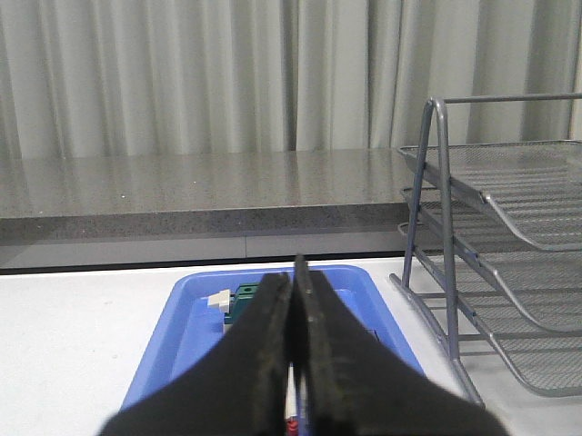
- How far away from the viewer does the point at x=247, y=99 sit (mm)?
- Approximately 1312 millimetres.
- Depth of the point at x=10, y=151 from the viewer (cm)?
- The point at x=10, y=151 sits about 129.9 centimetres away.
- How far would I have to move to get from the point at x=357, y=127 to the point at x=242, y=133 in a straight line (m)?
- Just about 0.342 metres.
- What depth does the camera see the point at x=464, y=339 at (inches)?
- I'd estimate 18.8 inches.
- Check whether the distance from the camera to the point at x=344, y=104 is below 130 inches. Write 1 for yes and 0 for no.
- 1
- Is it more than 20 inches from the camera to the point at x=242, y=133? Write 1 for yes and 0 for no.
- 1
